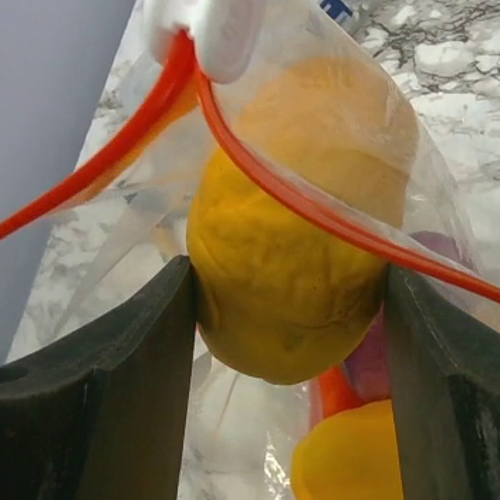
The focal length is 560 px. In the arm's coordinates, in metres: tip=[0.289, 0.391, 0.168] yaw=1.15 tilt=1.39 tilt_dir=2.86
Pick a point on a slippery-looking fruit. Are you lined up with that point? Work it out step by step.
Slippery-looking fruit: at (272, 314)
Spot straight below the gripper: (294, 271)
Gap right in the picture ≈ 0.007 m, ignoring height (the point only appears left of the landing spot because of the viewpoint)
Gap up in the picture ≈ -0.016 m
Picture right, in the arm's axes = (cos(yaw), sin(yaw)) = (cos(1.15), sin(1.15)) = (0.408, 0.913)
Picture up, in the arm's axes = (-sin(yaw), cos(yaw)) = (-0.913, 0.408)
Move = gap right * picture right + gap up * picture up = 0.007 * (0.408, 0.913) + (-0.016) * (-0.913, 0.408) = (0.017, 0.000) m
Target = tip + move = (0.289, 0.391) + (0.017, 0.000) = (0.306, 0.391) m
Length of the move = sqrt(0.017^2 + 0.000^2) = 0.017 m
Lined up (within 0.02 m)? 0.017 < 0.02, so yes
